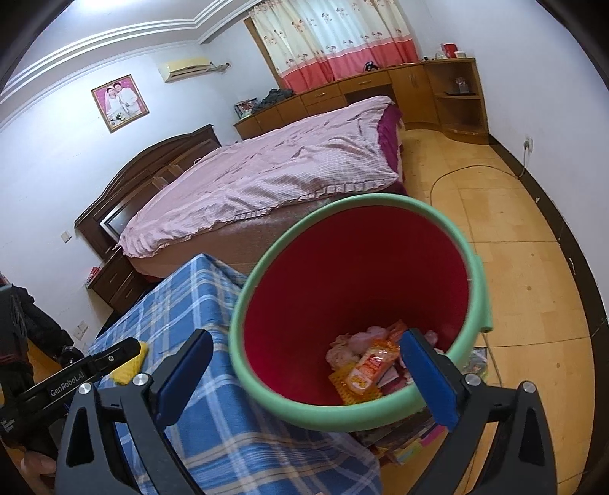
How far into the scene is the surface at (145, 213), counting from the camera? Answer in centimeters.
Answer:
160 centimeters
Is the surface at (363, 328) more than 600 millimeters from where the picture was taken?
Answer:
no
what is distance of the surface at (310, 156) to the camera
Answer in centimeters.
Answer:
72 centimeters
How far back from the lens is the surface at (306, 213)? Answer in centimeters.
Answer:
65 centimeters
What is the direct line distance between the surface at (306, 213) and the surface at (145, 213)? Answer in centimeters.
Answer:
167 centimeters
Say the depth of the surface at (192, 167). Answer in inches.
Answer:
82 inches
